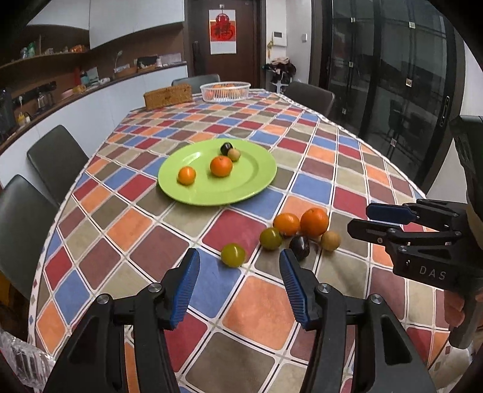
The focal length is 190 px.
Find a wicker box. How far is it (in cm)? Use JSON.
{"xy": [167, 96], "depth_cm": 77.8}
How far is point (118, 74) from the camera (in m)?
1.286
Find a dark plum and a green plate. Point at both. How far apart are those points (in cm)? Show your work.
Dark plum: at (299, 247), depth ≈ 20.6 cm
Green plate: at (251, 181), depth ≈ 30.9 cm
Difference across the image ≈ 10.2 cm
Depth difference = 30.9 - 20.6 = 10.3 cm
Total distance = sqrt(difference across the image^2 + depth difference^2) = sqrt(10.2^2 + 10.3^2) = 14.5 cm
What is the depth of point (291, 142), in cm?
44.7
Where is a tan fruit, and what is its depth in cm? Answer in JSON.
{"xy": [330, 240], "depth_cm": 20.5}
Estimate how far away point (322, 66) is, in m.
1.385
